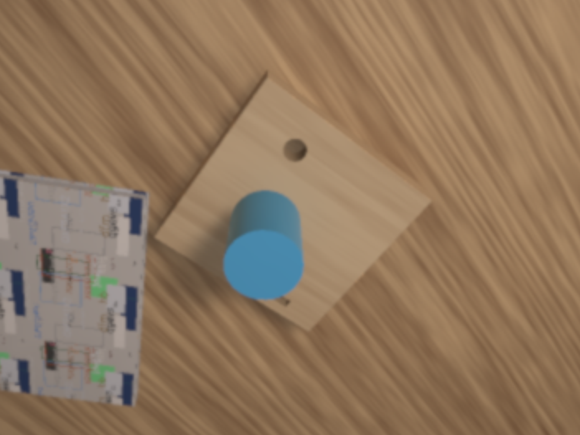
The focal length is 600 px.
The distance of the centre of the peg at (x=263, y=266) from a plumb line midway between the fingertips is 5.7 cm.
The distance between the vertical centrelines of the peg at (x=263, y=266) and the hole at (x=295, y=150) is 4.3 cm.
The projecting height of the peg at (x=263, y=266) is 4.6 cm.
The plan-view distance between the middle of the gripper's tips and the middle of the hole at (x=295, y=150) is 2.4 cm.
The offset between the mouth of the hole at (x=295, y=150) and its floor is 1.3 cm.
